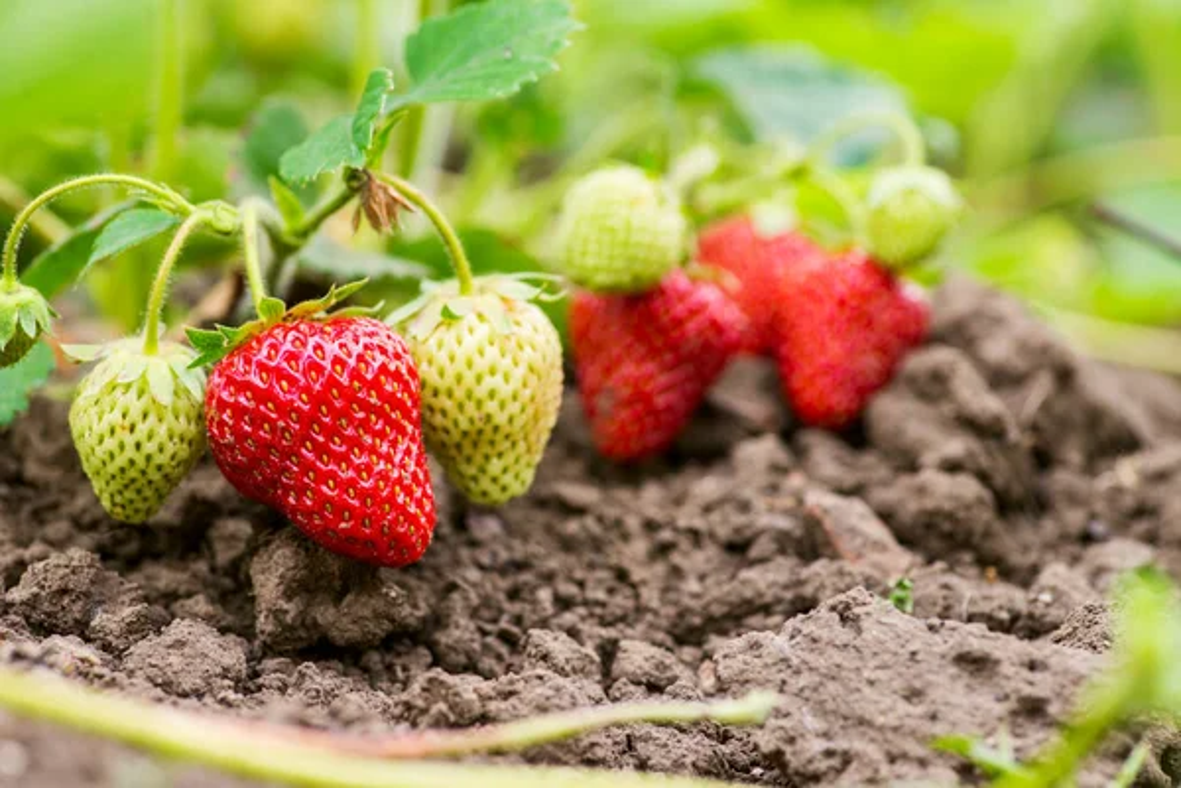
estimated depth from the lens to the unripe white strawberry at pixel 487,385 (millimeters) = 341
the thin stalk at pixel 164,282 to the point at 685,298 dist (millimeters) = 120
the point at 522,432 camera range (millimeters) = 354
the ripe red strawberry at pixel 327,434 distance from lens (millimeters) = 324
